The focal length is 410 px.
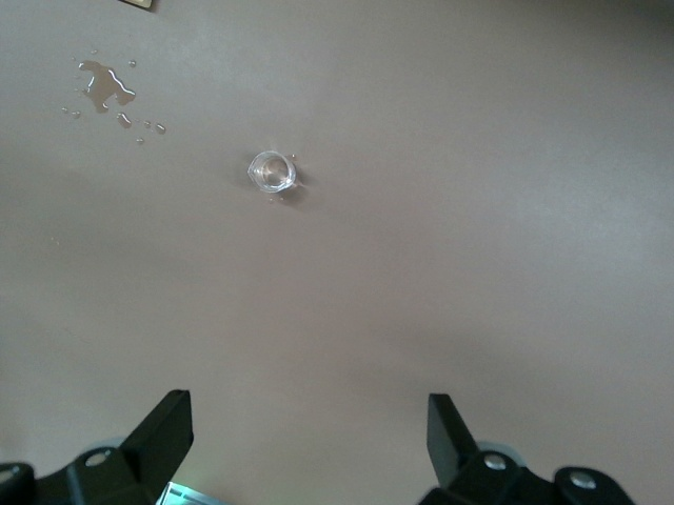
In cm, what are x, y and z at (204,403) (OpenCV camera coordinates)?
(-19.9, 22.1, 59.9)

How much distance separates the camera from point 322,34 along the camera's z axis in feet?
1.65

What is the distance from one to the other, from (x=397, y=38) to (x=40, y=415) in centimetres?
74.2

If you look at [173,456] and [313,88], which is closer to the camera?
[173,456]

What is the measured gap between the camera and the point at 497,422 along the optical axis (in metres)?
0.59

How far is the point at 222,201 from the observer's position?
1.791ft

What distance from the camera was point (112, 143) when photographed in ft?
1.76

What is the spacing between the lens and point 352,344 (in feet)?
1.89

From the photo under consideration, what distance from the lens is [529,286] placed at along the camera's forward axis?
551 mm

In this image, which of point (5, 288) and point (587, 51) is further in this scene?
point (5, 288)

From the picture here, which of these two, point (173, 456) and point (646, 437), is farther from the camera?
point (646, 437)

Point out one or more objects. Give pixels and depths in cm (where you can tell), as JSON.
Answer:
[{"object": "small clear glass", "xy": [271, 169]}, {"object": "wet spill", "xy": [106, 87], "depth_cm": 52.5}]

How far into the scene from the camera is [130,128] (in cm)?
53.4

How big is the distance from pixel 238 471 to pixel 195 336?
22.4cm

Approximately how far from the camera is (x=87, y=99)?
0.53 metres

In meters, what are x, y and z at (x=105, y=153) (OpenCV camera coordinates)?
(-0.313, -0.136, 0.540)

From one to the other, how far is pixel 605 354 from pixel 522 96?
37.1 centimetres

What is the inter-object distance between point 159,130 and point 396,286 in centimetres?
37.7
